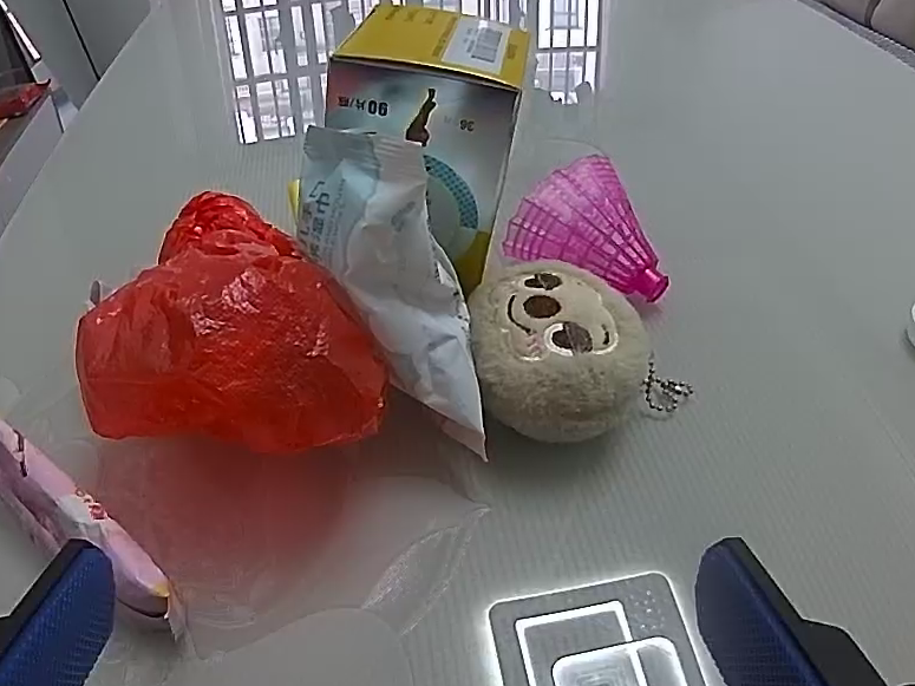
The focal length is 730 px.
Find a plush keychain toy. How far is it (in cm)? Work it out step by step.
Position in the image: (562, 350)
Edges: (474, 356), (648, 345)
Apparent size = √((648 − 474)² + (356 − 345)²) = 174 px
True size ≈ 6.1 cm
Depth = focal length × true size ÷ apparent size = 730 × 6.1 ÷ 174 = 25.6 cm
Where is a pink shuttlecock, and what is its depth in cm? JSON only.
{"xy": [581, 221], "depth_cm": 30.8}
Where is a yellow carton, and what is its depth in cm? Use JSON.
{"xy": [437, 78], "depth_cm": 22.0}
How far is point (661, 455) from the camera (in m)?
0.251
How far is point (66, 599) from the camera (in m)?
0.094
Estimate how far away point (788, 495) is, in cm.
23.3
